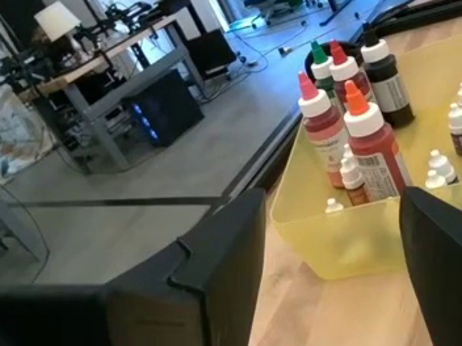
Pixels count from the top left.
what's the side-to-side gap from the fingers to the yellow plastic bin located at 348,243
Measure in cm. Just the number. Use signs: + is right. +2.5
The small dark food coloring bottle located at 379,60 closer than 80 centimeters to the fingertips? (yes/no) yes
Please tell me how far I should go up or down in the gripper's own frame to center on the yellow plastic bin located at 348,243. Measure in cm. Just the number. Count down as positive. +11.4
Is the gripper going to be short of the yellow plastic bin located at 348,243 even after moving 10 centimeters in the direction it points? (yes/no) yes
